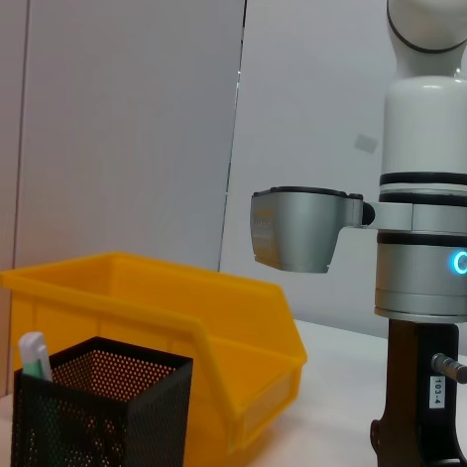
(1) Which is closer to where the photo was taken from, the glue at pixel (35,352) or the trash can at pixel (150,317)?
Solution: The glue.
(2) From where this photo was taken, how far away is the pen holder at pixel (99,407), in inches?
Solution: 12.3 inches.
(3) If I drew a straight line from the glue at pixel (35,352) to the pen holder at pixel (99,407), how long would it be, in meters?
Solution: 0.050 meters.
